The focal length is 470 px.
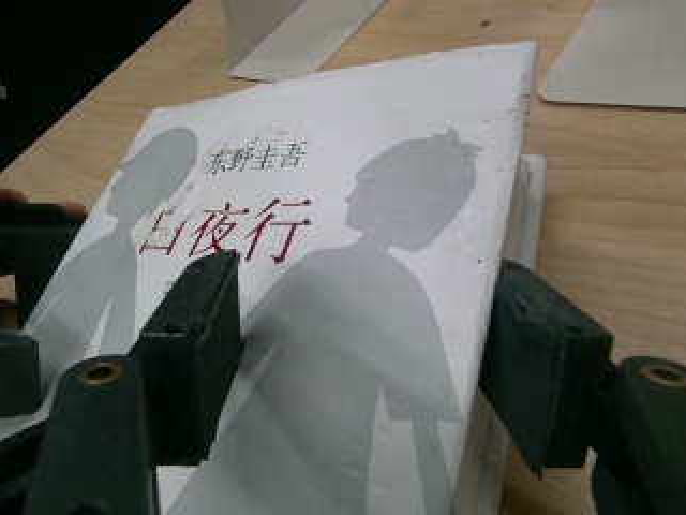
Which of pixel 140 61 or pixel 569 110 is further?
pixel 140 61

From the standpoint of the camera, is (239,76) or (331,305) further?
(239,76)

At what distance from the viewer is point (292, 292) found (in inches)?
4.11

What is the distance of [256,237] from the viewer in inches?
5.14

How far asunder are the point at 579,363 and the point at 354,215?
61 mm

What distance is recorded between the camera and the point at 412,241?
0.099m

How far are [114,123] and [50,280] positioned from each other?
0.243m

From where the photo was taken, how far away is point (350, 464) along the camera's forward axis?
77 millimetres

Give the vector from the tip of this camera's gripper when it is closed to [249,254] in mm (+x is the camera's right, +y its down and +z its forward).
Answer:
(-27, -7, 13)

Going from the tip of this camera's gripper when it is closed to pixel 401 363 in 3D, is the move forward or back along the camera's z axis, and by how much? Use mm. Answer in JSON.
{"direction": "back", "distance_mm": 29}

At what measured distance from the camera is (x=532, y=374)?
73 millimetres

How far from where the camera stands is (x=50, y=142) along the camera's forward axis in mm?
426

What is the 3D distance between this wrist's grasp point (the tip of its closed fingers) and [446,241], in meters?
0.028

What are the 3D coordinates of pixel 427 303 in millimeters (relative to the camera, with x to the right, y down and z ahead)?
(16, 9, 89)

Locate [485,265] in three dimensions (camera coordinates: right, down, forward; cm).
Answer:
(2.6, 0.1, 8.9)

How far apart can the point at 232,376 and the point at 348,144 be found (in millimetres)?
76

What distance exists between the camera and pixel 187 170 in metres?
0.176

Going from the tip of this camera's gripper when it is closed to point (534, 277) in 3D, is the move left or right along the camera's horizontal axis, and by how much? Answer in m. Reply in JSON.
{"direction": "right", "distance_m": 0.033}

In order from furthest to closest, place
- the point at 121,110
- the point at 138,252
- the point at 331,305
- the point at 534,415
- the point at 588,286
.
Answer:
the point at 121,110 > the point at 138,252 > the point at 588,286 > the point at 331,305 > the point at 534,415

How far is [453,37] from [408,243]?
0.623 feet

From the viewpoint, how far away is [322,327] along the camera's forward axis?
0.095 meters

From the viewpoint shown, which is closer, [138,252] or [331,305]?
[331,305]

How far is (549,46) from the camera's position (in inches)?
8.23

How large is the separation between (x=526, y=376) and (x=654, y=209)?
3.89 inches

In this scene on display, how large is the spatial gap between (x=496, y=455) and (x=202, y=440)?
65mm

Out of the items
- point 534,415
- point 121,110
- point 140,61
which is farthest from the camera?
point 140,61

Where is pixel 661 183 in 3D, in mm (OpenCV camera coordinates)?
(96, -22, 147)
